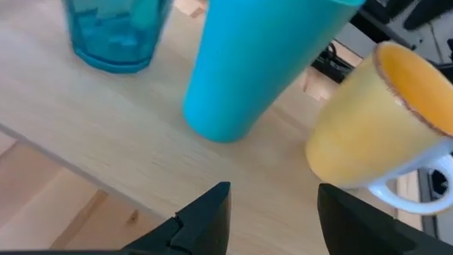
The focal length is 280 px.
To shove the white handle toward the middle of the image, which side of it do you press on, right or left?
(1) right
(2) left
1
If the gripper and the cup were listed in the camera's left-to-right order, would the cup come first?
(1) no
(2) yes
1
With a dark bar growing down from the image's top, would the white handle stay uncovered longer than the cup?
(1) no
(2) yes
2
